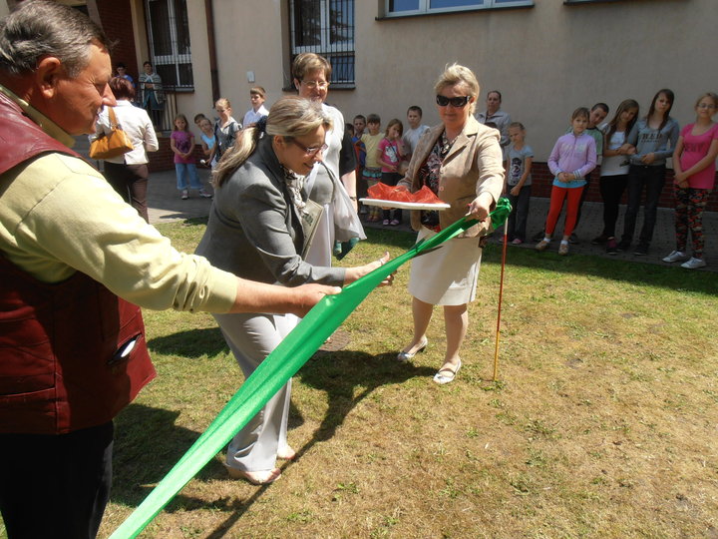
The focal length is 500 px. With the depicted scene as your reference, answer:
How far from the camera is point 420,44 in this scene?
10812mm

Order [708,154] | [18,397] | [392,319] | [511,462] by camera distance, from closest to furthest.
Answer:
[18,397], [511,462], [392,319], [708,154]

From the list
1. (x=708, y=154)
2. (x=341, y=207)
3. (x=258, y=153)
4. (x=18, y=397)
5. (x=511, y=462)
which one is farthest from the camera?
(x=708, y=154)

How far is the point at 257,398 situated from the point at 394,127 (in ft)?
25.5

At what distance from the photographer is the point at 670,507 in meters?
2.67

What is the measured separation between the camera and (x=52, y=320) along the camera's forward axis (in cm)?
135

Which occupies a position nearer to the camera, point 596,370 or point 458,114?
point 458,114

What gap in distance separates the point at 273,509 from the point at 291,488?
0.17 metres

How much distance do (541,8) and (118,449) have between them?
1009 cm

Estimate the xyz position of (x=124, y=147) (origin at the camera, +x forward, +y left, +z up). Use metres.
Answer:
(5.07, 2.39, 1.25)

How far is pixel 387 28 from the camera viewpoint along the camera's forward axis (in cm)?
1116

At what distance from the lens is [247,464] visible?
281cm

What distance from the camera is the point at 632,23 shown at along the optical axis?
28.9 feet

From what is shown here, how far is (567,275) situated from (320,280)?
478 centimetres

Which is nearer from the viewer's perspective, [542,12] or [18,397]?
[18,397]

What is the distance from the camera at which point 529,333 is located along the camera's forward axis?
15.4ft

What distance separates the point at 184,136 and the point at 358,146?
4488mm

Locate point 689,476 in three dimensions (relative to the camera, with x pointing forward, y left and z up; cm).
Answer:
(289, -192, -120)

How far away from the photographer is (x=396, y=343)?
452 centimetres

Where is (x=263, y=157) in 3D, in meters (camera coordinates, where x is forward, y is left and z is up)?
(2.34, 0.45, 0.53)

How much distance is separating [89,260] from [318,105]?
1.48 metres

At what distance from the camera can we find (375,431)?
3.31m
